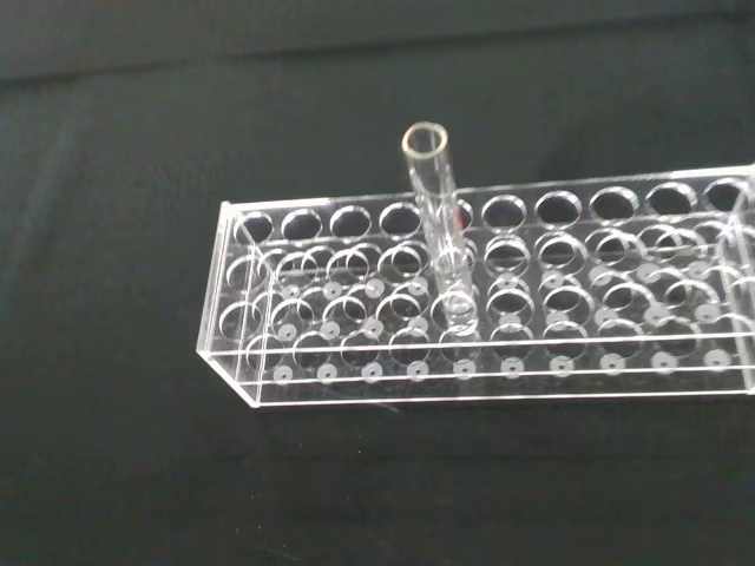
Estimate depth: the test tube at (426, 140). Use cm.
The test tube at (426, 140) sits about 26 cm away.

